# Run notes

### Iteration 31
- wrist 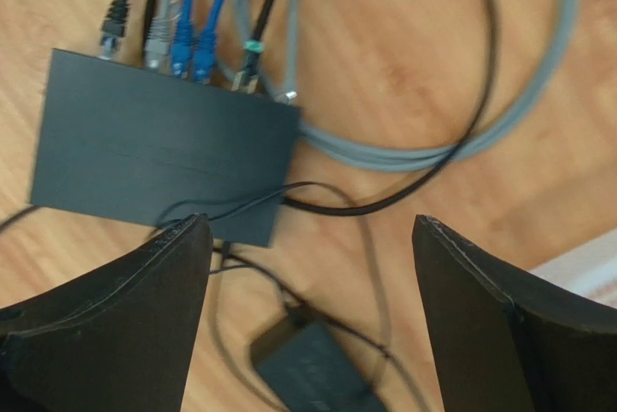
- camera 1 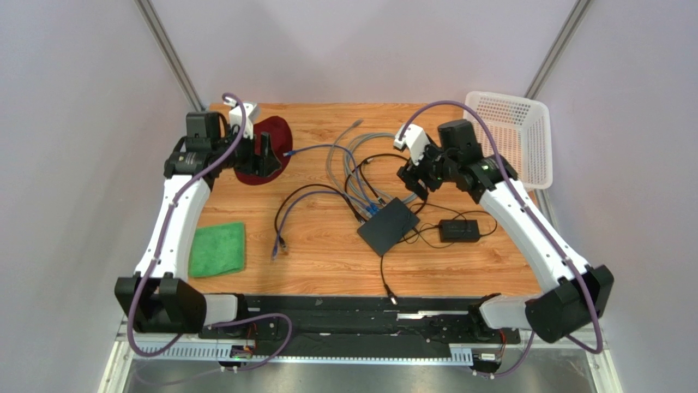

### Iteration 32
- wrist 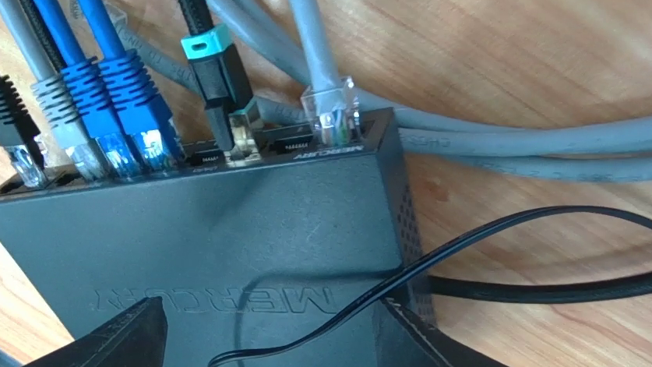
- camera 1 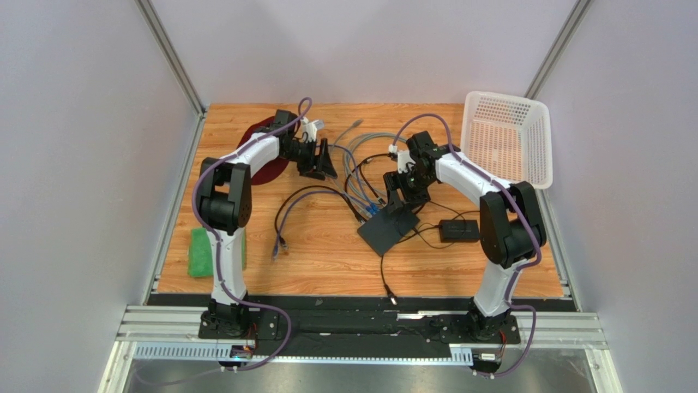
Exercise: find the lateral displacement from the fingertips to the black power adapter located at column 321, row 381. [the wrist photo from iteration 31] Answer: 0.5 cm to the right, approximately.
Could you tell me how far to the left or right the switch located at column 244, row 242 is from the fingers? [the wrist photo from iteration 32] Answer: 0.7 cm to the left or so.
